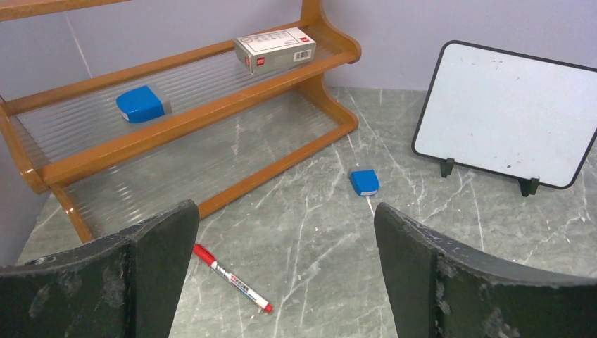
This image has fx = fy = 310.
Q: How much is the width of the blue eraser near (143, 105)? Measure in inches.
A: roughly 2.0 in
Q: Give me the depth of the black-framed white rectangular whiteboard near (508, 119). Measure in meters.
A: roughly 0.541 m
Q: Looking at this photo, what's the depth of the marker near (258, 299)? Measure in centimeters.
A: roughly 38.9 cm
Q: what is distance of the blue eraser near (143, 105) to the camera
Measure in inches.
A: roughly 14.0 in
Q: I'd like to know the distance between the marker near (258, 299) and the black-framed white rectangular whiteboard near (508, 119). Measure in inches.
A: roughly 20.7 in
